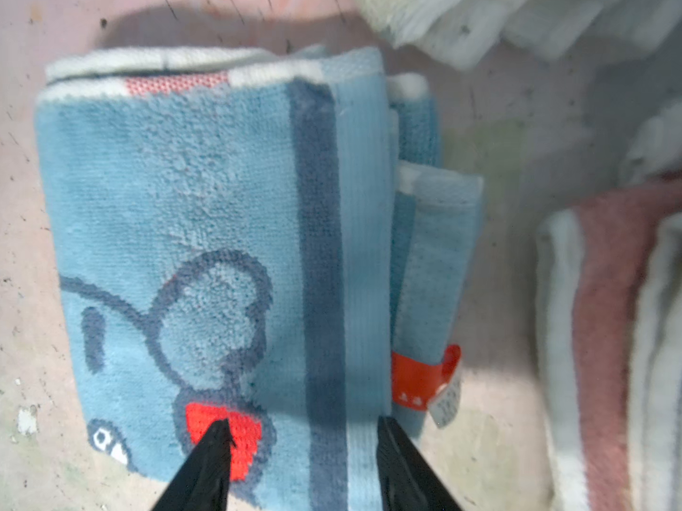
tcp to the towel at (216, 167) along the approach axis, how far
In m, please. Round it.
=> approximately 0.02 m
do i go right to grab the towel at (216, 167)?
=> no
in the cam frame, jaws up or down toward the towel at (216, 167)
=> up
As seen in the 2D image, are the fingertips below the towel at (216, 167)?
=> yes
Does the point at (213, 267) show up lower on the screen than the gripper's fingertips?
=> no
